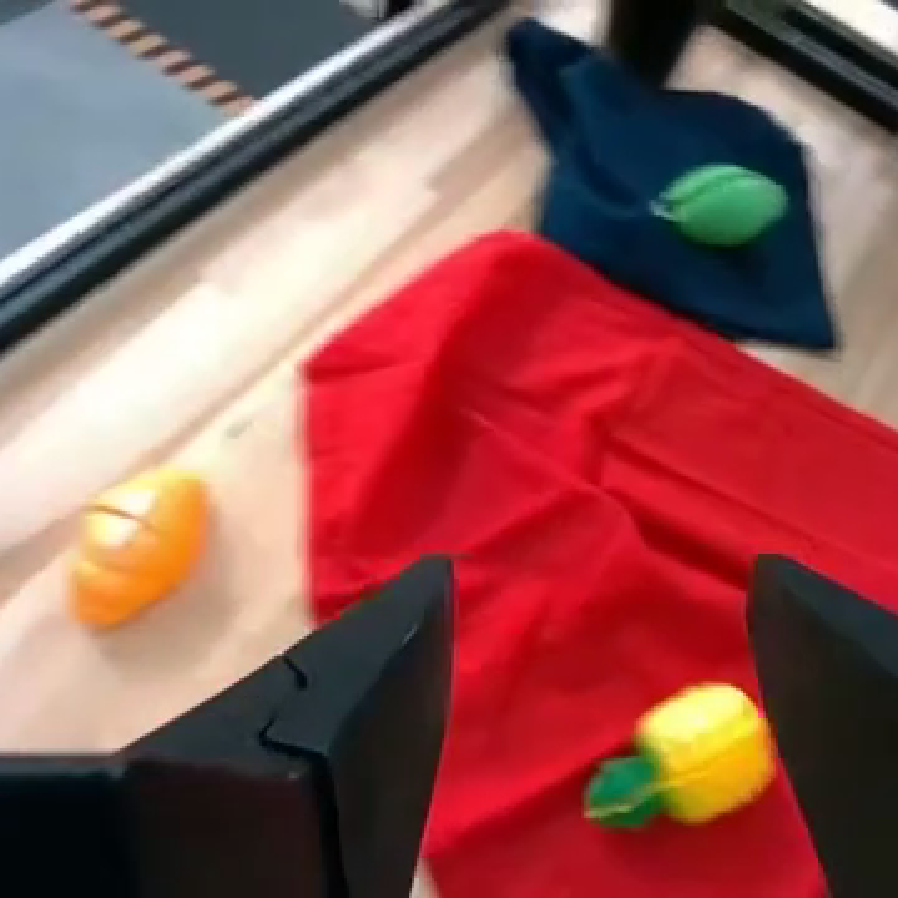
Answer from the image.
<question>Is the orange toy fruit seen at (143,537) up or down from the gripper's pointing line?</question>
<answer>down</answer>
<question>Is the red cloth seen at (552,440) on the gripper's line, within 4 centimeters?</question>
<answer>nope</answer>
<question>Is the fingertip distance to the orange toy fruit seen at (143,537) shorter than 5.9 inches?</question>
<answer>nope</answer>
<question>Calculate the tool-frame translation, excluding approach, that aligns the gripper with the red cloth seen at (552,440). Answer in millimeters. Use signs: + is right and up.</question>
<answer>(-7, -82)</answer>
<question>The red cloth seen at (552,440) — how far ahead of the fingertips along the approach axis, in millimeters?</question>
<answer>306</answer>
